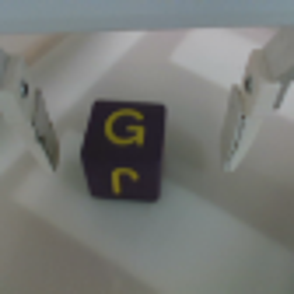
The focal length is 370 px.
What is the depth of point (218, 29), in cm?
26.0
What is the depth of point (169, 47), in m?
0.249
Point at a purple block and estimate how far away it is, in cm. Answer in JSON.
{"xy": [124, 148], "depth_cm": 16.1}
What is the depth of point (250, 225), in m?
0.183
